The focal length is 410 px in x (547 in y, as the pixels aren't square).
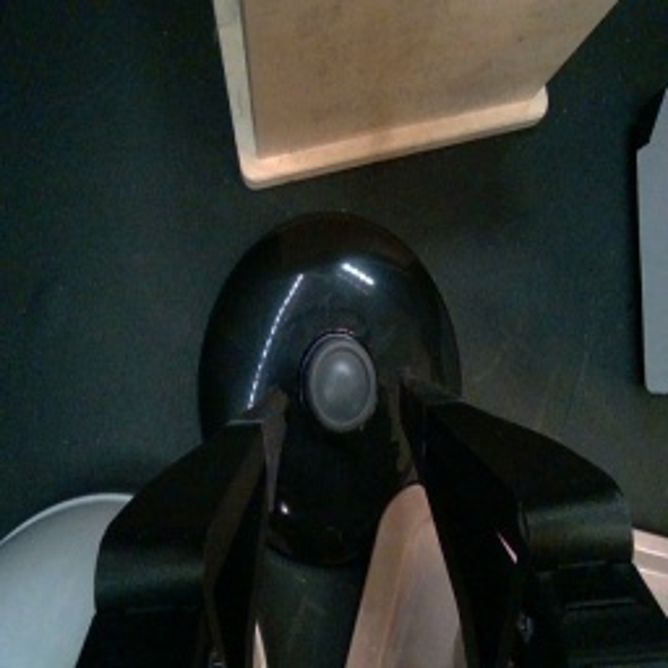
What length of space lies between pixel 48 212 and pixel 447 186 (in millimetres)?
178

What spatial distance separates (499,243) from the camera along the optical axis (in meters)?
0.195

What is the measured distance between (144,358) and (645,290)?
0.232 metres

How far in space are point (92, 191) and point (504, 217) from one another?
0.618 ft

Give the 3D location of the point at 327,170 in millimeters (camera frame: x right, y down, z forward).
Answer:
(-4, -57, 186)

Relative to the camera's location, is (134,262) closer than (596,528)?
No

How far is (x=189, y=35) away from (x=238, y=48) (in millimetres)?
25

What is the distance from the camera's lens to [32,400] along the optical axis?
168mm

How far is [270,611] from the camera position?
0.173 m

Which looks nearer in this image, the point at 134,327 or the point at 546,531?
the point at 546,531

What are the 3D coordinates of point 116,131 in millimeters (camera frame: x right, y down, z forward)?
(-97, -68, 179)

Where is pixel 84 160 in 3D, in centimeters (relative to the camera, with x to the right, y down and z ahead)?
(-10.9, -5.8, 17.7)

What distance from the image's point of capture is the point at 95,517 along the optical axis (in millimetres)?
160

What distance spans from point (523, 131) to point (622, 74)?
2.40 inches

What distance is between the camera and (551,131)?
0.663 ft

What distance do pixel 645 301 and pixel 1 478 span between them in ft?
0.957

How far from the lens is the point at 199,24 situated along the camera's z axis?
0.186m

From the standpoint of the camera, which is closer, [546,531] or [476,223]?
[546,531]

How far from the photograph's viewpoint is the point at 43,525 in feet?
0.516

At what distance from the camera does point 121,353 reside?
0.173m

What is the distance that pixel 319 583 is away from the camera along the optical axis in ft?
0.575
